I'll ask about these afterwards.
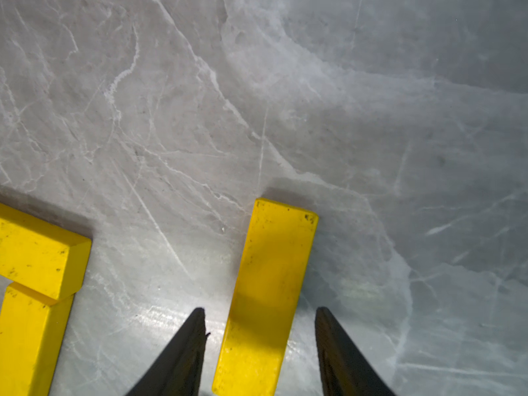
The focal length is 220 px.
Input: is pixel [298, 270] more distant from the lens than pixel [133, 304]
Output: No.
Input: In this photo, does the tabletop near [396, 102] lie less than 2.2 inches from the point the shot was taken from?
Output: No.
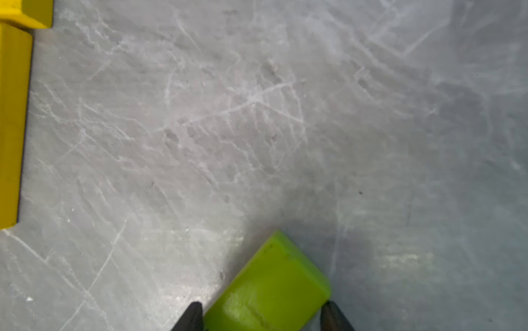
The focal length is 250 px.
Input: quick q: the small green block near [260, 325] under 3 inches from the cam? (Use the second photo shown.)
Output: No.
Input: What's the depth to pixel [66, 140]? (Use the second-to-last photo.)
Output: Looks like 5.1 inches.
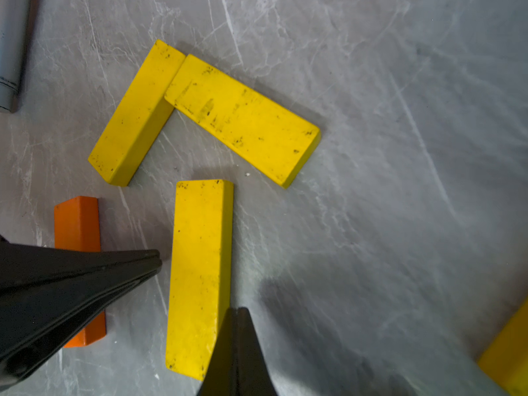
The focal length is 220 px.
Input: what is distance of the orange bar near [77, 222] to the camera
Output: Looks like 5.4 inches.
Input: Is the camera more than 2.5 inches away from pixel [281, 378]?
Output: Yes.
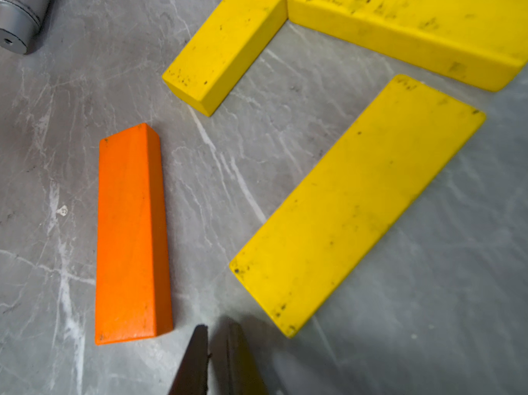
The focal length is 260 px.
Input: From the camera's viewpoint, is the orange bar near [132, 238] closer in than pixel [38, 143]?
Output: Yes.
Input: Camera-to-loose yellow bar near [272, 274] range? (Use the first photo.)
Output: It's about 4.1 inches away.
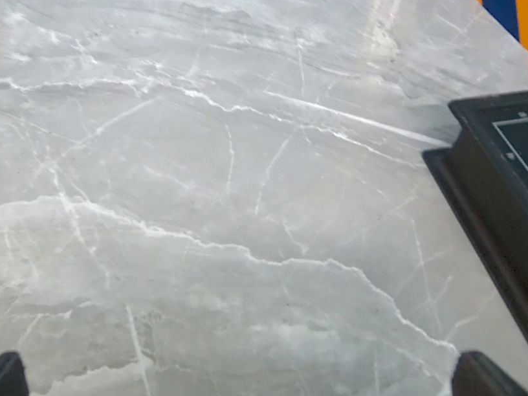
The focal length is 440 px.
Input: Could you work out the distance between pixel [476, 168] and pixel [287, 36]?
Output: The distance is about 5.9 inches.
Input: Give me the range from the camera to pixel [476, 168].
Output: About 8.5 inches.
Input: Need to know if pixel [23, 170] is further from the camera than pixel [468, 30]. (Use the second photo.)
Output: Yes.
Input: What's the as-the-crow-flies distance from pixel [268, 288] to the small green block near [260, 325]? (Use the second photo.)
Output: Roughly 0.5 inches.
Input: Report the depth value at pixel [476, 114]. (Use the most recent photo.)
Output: I'd say 8.4 inches.
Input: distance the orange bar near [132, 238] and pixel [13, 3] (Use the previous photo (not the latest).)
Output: The distance is about 8.2 inches.
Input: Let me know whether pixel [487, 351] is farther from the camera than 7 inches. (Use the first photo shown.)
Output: No.
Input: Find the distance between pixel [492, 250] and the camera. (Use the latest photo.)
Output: 8.4 inches or so.
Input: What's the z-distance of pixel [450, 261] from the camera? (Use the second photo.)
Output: Around 3.7 inches.
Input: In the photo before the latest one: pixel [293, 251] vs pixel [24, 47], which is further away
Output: Looks like pixel [24, 47].
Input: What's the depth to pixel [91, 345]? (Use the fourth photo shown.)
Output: I'd say 4.2 inches.
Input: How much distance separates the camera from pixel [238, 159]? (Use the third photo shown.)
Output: Somewhere near 5.0 inches.
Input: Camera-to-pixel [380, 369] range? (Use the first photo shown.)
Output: About 4.5 inches.
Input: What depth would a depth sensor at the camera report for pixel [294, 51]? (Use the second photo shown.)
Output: I'd say 4.1 inches.
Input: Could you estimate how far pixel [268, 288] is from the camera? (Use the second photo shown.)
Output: 3.6 inches, roughly.
